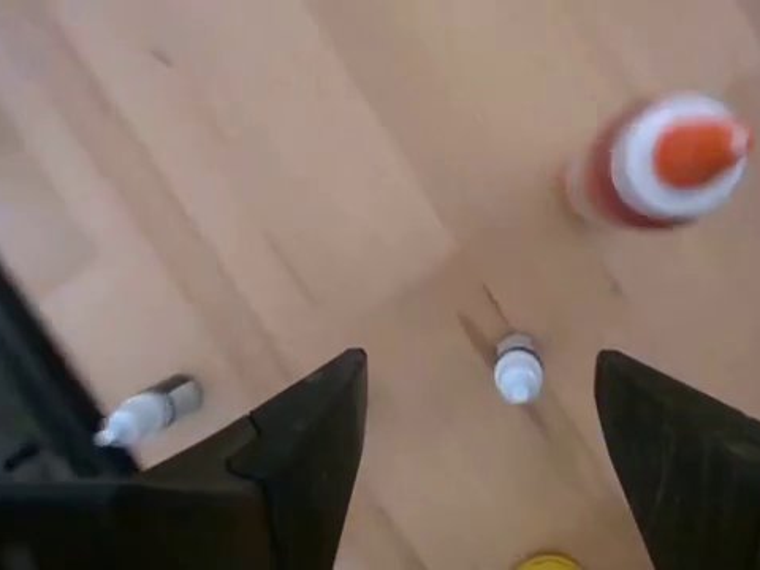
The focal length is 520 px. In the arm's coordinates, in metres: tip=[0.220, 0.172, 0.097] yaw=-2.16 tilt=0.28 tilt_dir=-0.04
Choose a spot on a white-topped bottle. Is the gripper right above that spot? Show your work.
White-topped bottle: at (168, 401)
Going straight down, the gripper lands at: (512, 294)
Offset right in the picture ≈ -0.147 m
Offset up in the picture ≈ -0.046 m
Picture right, in the arm's axes = (cos(yaw), sin(yaw)) = (cos(-2.16), sin(-2.16)) = (-0.556, -0.831)
Picture up, in the arm's axes = (-sin(yaw), cos(yaw)) = (0.831, -0.556)
Move = offset right · picture right + offset up · picture up = -0.147 · (-0.556, -0.831) + (-0.046) · (0.831, -0.556) = (0.044, 0.148) m
New position = tip + move = (0.220, 0.172) + (0.044, 0.148) = (0.264, 0.320) m
Distance to move = √(0.044² + 0.148²) = 0.154 m
Lined up (within 0.02 m)? 0.154 ≥ 0.02, so no
